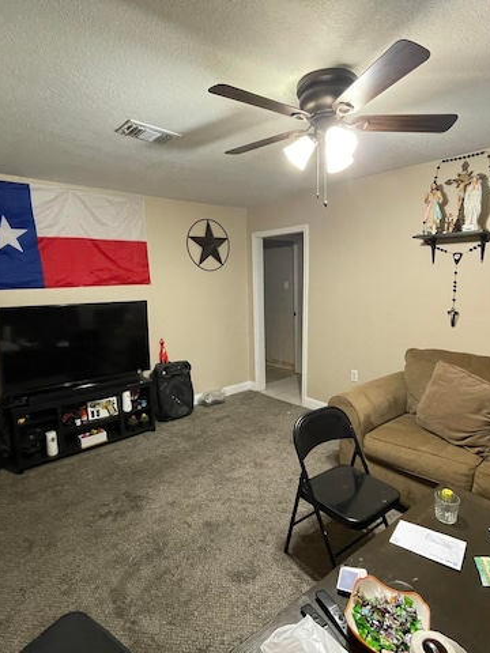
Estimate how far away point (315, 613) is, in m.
1.025
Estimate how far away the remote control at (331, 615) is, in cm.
103.5
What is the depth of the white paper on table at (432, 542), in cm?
129.9
